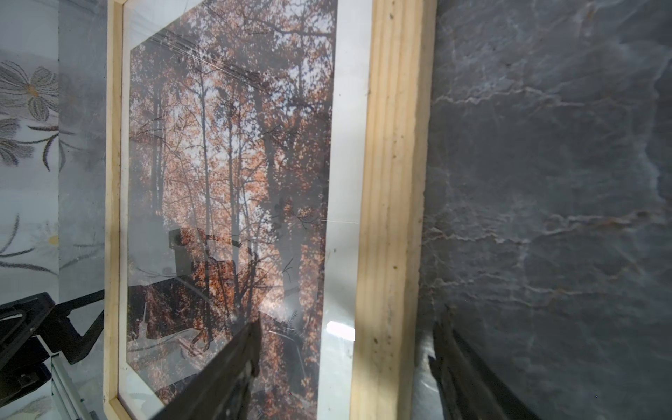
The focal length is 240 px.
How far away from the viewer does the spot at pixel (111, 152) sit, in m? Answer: 0.250 m
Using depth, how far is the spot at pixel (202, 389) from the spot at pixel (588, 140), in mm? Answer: 130 mm
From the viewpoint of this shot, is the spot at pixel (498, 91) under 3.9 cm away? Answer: no
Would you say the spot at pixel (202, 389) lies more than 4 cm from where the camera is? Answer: yes
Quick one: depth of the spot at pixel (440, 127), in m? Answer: 0.097 m
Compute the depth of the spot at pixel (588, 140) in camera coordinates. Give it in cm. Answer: 7.4 cm
